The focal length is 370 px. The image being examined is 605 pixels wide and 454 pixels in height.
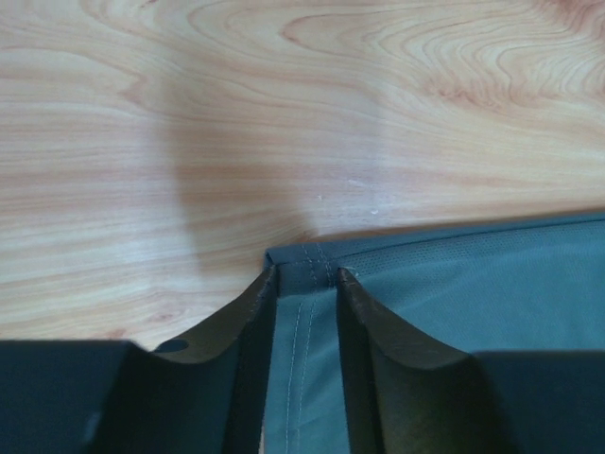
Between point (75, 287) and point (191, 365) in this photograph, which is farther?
point (75, 287)

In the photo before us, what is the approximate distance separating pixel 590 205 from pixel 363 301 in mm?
150

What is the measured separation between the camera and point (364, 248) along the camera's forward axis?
16.1cm

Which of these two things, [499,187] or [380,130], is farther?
[499,187]

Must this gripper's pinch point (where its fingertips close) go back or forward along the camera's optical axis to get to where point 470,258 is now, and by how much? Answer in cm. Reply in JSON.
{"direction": "forward", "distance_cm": 2.4}

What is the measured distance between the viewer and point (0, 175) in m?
0.13

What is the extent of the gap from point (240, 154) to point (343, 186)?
4.4 centimetres

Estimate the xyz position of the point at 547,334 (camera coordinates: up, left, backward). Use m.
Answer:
(-0.060, -0.137, -0.209)

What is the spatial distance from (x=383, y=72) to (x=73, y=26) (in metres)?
0.11

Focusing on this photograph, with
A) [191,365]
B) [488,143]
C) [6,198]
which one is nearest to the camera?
[191,365]

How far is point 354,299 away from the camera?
0.11 m

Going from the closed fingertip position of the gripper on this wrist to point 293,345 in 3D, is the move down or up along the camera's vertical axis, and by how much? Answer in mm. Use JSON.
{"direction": "down", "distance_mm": 33}

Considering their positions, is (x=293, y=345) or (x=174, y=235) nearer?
(x=174, y=235)

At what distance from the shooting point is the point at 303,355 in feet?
0.57

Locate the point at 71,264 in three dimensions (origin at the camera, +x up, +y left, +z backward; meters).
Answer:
(-0.014, 0.093, -0.143)

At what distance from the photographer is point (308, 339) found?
17.1cm

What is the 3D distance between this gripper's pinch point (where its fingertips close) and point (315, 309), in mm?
24

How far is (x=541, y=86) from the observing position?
0.510 feet

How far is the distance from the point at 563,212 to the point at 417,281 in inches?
3.29

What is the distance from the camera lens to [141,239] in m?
0.14

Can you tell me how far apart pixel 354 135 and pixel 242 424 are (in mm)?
112

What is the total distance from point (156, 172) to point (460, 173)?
0.415 feet

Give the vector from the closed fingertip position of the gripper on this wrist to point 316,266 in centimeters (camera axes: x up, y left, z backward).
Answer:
(0.5, -0.4, -0.7)

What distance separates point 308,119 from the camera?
0.14 metres

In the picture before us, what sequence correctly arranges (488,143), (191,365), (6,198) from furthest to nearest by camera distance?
(488,143), (6,198), (191,365)

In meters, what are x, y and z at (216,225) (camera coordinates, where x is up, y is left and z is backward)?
(0.002, 0.037, -0.149)

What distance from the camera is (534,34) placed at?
0.482ft
